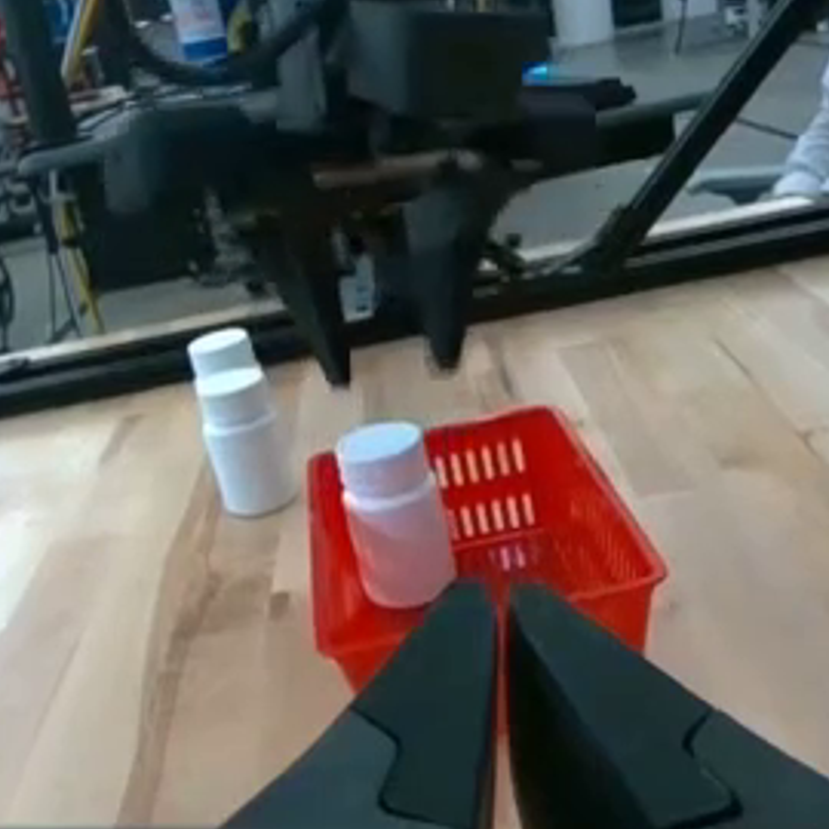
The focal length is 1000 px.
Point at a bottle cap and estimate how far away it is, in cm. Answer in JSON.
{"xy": [382, 452], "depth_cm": 40.0}
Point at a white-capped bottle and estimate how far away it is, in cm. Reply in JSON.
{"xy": [394, 514], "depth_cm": 39.9}
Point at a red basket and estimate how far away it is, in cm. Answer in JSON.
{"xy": [538, 520], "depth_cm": 42.8}
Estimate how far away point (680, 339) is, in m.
0.626
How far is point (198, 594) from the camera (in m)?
0.466
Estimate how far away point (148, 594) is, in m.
0.473
